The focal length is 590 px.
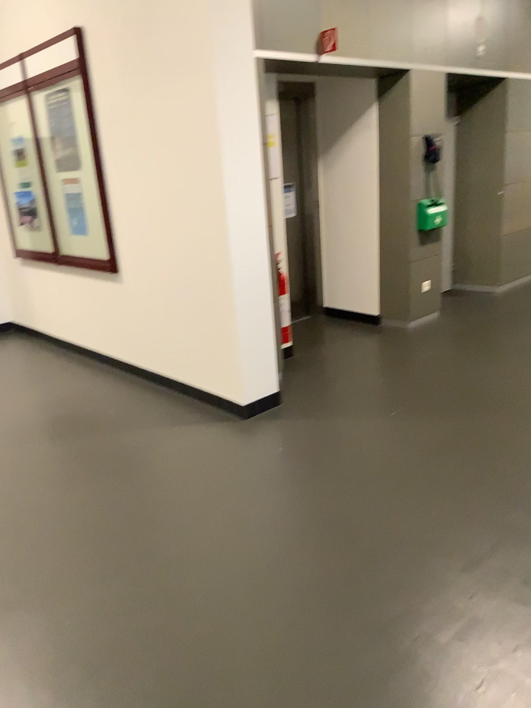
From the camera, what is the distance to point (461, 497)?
263cm

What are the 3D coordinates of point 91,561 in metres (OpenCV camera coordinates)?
(-0.70, 0.87, 2.38)

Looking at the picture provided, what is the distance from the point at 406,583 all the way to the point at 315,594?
33 centimetres

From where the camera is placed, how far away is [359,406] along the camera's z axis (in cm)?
372

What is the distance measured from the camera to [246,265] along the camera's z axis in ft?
11.3

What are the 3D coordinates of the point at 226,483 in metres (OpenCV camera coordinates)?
(-0.18, 0.68, 2.89)

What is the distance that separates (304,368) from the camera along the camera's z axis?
14.7 feet

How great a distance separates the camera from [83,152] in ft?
13.4

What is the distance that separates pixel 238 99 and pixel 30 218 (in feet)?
8.35

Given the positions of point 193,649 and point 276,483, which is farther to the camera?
point 276,483

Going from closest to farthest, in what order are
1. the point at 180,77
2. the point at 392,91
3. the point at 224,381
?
1. the point at 180,77
2. the point at 224,381
3. the point at 392,91

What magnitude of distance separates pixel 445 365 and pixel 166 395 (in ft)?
6.70

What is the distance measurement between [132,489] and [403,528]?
4.30 feet

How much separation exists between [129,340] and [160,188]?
1.24 m

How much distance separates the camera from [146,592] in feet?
7.15

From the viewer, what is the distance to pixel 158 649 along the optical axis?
6.25 feet

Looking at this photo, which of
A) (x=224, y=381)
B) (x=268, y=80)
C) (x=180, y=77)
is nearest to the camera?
(x=180, y=77)

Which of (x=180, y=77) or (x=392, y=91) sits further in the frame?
(x=392, y=91)

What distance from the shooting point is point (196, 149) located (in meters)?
3.23

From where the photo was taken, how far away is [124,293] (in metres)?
4.19

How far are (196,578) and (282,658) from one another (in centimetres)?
52

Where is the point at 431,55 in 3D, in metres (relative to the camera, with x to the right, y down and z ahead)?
(1.30, -2.25, 4.57)

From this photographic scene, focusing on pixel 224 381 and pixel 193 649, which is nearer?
pixel 193 649
